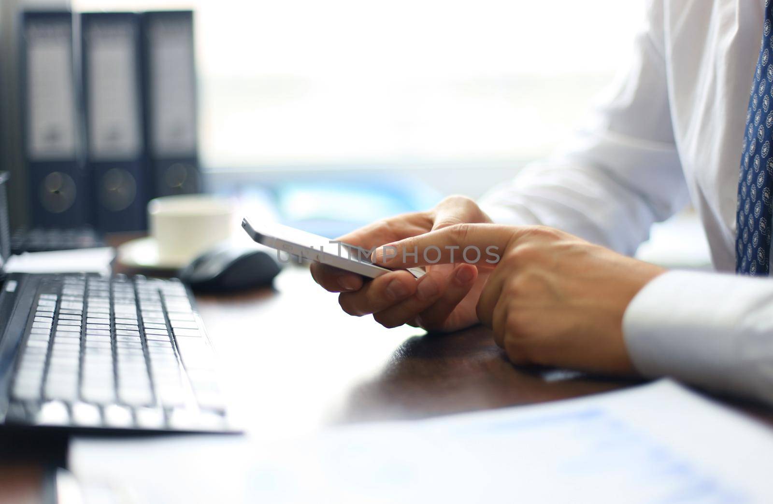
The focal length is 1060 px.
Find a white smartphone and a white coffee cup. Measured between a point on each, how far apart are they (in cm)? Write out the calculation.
White smartphone: at (316, 248), depth ~ 71.4 cm
White coffee cup: at (189, 226), depth ~ 104.0 cm
Gap across the image ~ 14.9 cm
Depth gap = 104.0 - 71.4 = 32.6 cm
Straight-line distance = sqrt(gap across the image**2 + depth gap**2) = sqrt(14.9**2 + 32.6**2) = 35.8 cm
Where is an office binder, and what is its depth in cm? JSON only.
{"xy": [114, 119], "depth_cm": 126.7}
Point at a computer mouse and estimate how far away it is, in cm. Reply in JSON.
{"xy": [231, 269], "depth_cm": 92.8}
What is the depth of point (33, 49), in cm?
123.4
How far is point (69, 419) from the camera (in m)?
0.59
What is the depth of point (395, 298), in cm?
74.7
